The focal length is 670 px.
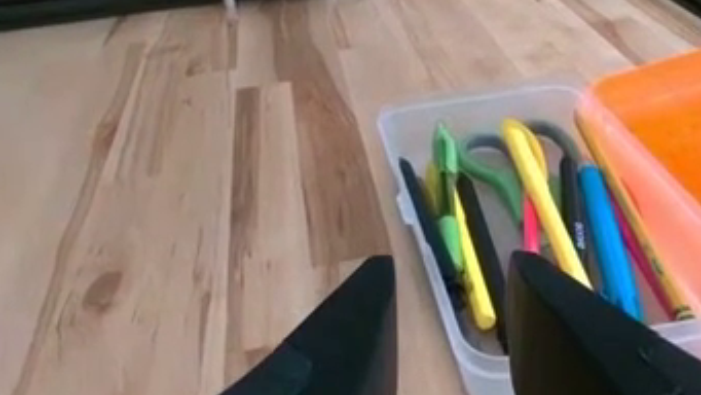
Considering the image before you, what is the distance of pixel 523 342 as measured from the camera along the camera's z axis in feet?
0.294

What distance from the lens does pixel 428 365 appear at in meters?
0.294

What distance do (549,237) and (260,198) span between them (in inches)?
7.03

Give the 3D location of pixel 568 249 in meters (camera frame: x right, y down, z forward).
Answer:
(0.102, 0.024, 0.307)

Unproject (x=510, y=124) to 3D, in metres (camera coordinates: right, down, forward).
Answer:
(0.094, -0.043, 0.385)

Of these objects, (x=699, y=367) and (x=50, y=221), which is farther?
(x=50, y=221)

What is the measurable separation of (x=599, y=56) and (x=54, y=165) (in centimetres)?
41.9

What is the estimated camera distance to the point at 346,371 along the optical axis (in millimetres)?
67

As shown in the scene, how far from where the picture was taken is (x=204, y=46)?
616 millimetres

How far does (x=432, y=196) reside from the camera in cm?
37.1

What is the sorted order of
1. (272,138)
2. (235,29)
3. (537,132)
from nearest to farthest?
(537,132)
(272,138)
(235,29)

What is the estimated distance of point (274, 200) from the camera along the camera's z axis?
0.407 metres

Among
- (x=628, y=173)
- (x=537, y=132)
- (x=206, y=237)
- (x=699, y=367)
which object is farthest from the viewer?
(x=537, y=132)

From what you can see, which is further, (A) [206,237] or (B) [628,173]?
(A) [206,237]

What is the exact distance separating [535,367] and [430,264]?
0.208 metres

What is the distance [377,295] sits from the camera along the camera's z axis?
8.7 centimetres

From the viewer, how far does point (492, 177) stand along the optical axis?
0.376m

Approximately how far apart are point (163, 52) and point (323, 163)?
0.263 meters

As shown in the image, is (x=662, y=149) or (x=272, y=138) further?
(x=272, y=138)

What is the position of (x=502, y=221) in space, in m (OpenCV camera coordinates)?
(0.082, 0.013, 0.356)

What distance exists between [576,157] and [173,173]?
256 mm

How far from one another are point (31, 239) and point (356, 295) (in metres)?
0.366

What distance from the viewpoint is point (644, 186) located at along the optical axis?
342mm
